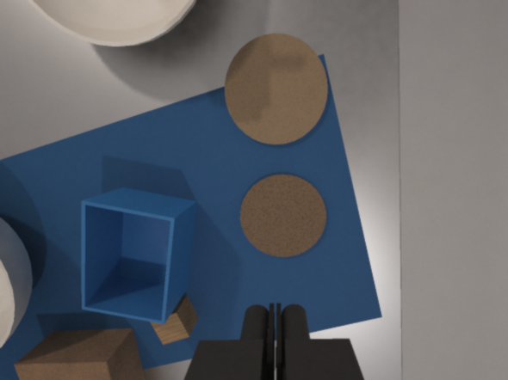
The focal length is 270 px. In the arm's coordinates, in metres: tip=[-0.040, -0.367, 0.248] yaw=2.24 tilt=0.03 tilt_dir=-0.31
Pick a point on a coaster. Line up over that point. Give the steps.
Coaster: pixel (282, 215)
Spot straight below the gripper: (280, 213)
Offset right in the picture ~ 0.002 m
Offset up in the picture ~ -0.002 m
Picture right, in the arm's axes = (cos(yaw), sin(yaw)) = (cos(2.24), sin(2.24)) = (-0.620, 0.784)
Picture up, in the arm's axes = (-sin(yaw), cos(yaw)) = (-0.784, -0.620)
Move = offset right * picture right + offset up * picture up = 0.002 * (-0.620, 0.784) + (-0.002) * (-0.784, -0.620) = (0.000, 0.003) m
Goal = tip + move = (-0.040, -0.367) + (0.000, 0.003) = (-0.040, -0.364) m
Distance to move = sqrt(0.000**2 + 0.003**2) = 0.003 m
Already lined up (within 0.02 m)? 0.003 < 0.02, so yes
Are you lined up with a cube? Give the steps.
Cube: pixel (177, 322)
Spot straight below the gripper: (280, 213)
Offset right in the picture ~ -0.107 m
Offset up in the picture ~ -0.108 m
Picture right, in the arm's axes = (cos(yaw), sin(yaw)) = (cos(2.24), sin(2.24)) = (-0.620, 0.784)
Picture up, in the arm's axes = (-sin(yaw), cos(yaw)) = (-0.784, -0.620)
Move = offset right * picture right + offset up * picture up = -0.107 * (-0.620, 0.784) + (-0.108) * (-0.784, -0.620) = (0.151, -0.017) m
Goal = tip + move = (-0.040, -0.367) + (0.151, -0.017) = (0.111, -0.384) m
Distance to move = sqrt(0.151**2 + (-0.017)**2) = 0.152 m
Lined up (within 0.02 m)? 0.152 >= 0.02, so no
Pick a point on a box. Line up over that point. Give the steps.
Box: pixel (85, 373)
Spot straight below the gripper: (280, 213)
Offset right in the picture ~ -0.200 m
Offset up in the picture ~ -0.154 m
Picture right, in the arm's axes = (cos(yaw), sin(yaw)) = (cos(2.24), sin(2.24)) = (-0.620, 0.784)
Picture up, in the arm's axes = (-sin(yaw), cos(yaw)) = (-0.784, -0.620)
Move = offset right * picture right + offset up * picture up = -0.200 * (-0.620, 0.784) + (-0.154) * (-0.784, -0.620) = (0.245, -0.061) m
Goal = tip + move = (-0.040, -0.367) + (0.245, -0.061) = (0.205, -0.428) m
Distance to move = sqrt(0.245**2 + (-0.061)**2) = 0.252 m
Already lined up (within 0.02 m)? 0.252 >= 0.02, so no
